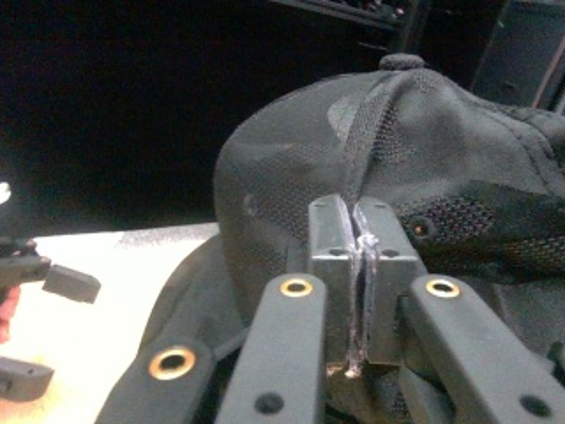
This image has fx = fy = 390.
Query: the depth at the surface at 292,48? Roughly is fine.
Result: 123 cm.
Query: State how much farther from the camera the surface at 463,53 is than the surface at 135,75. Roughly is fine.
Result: 16 cm.
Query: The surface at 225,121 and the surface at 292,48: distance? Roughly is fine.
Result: Just about 32 cm.
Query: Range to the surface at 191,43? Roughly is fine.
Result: 109 cm from the camera.
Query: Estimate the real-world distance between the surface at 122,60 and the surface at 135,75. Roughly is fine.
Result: About 4 cm.
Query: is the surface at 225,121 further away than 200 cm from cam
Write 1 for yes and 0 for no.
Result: 0
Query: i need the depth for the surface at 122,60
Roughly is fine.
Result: Approximately 104 cm.
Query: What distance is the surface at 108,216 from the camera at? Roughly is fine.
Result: The surface at 108,216 sits about 123 cm away.
